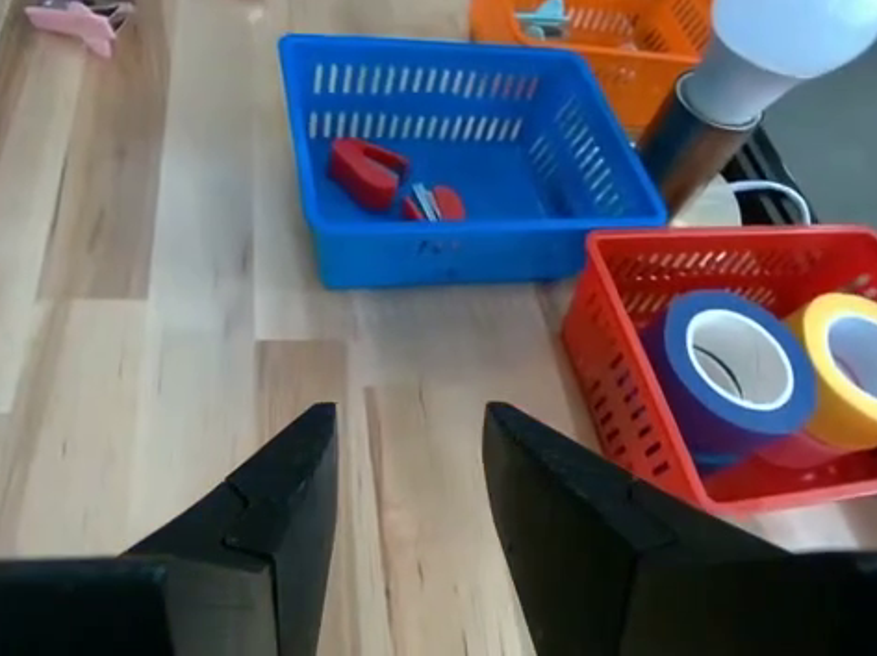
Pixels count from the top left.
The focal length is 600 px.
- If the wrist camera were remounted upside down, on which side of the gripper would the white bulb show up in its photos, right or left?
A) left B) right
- A) left
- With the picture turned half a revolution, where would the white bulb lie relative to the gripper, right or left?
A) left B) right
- A) left
